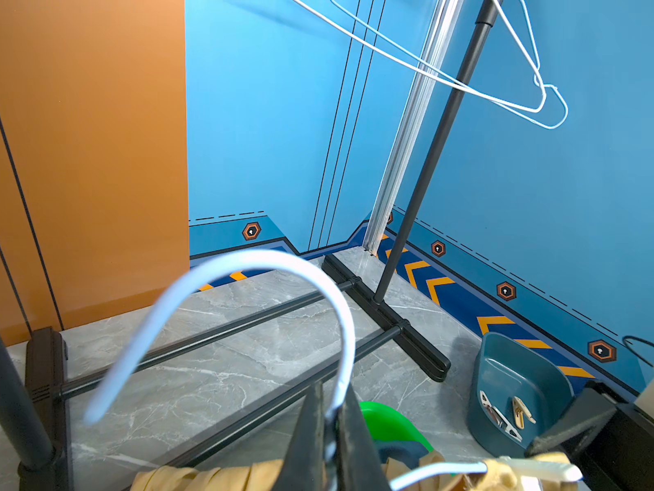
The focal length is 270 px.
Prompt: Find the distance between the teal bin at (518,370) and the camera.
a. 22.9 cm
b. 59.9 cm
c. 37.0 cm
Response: b. 59.9 cm

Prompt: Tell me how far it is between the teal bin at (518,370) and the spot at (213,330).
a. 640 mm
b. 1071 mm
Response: a. 640 mm

